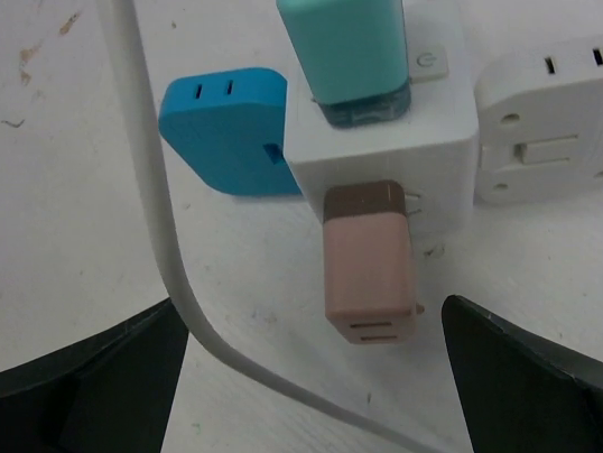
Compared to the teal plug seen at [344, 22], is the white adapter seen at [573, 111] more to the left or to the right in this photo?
right
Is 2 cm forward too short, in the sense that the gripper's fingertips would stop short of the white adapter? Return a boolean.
true
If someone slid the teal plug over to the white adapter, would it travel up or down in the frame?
down
